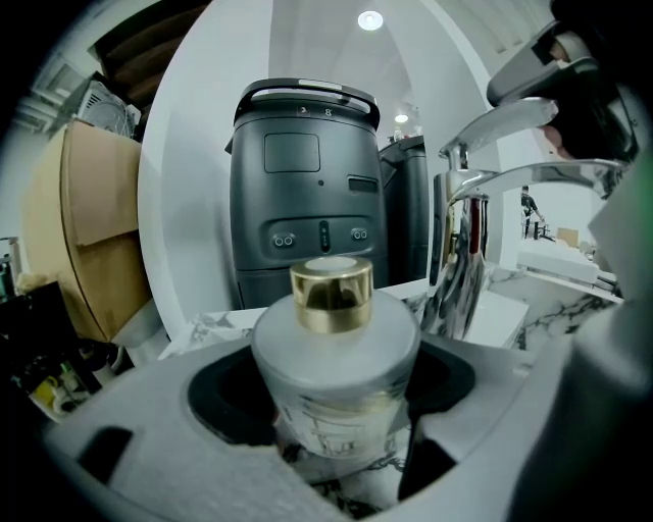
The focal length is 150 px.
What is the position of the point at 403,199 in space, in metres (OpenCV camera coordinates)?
(0.372, -0.304, 0.713)

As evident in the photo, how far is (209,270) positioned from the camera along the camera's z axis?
0.491m

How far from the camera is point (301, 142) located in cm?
38.2

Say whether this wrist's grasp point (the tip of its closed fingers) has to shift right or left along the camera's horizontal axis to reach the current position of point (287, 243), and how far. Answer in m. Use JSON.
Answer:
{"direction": "left", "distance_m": 0.129}

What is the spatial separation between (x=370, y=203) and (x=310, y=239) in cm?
23.6

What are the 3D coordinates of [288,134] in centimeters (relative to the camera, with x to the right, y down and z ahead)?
(-12.2, -36.5, 36.9)

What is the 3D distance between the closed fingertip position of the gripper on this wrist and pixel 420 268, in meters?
0.747

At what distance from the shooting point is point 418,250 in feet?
2.301

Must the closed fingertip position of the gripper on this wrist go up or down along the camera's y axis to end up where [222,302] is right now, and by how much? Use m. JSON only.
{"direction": "down", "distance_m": 0.130}

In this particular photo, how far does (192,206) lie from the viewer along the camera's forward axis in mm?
388

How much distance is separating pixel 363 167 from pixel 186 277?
64.8 cm

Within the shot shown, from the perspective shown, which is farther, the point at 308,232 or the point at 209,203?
the point at 209,203

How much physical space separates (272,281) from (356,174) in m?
0.421

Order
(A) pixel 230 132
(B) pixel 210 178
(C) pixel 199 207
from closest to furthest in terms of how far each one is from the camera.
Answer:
(C) pixel 199 207 < (B) pixel 210 178 < (A) pixel 230 132

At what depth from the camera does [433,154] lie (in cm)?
39.5

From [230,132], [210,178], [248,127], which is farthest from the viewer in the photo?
[230,132]

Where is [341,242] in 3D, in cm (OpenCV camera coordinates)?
(3.4, -5.2, 47.2)

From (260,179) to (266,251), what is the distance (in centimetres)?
20.3

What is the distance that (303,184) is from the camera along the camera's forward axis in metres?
0.407

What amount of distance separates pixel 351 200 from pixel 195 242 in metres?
0.526

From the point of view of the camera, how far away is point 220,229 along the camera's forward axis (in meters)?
0.605

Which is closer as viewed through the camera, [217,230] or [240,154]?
[240,154]

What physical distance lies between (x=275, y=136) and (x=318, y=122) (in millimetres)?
140

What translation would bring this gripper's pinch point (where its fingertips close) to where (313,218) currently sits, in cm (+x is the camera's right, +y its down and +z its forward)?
(-5.5, -17.0, 32.5)

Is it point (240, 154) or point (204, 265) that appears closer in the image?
point (240, 154)

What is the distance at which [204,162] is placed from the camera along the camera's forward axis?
16.96 inches

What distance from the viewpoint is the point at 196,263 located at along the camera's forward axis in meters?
0.408
